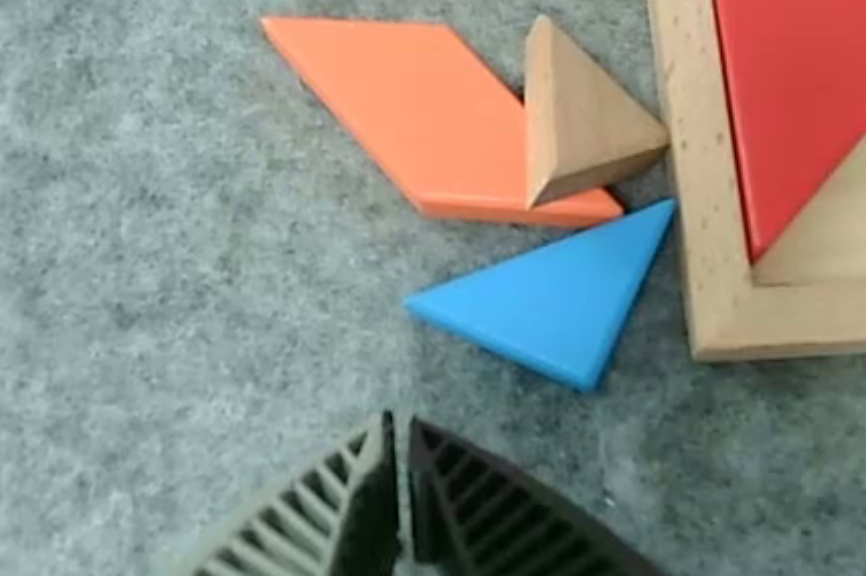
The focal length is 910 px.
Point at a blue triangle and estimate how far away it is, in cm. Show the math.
Position in the image: (553, 298)
Edges: (536, 246), (590, 388)
Size in pixels = sqrt((590 - 536)^2 + (388 - 246)^2) = 152 px
Actual size: about 2.5 cm
Distance = focal length * actual size / size in pixels = 910 * 2.5 / 152 = 15.0 cm
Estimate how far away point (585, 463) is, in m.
0.149
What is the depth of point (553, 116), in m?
0.148
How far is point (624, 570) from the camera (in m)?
0.093
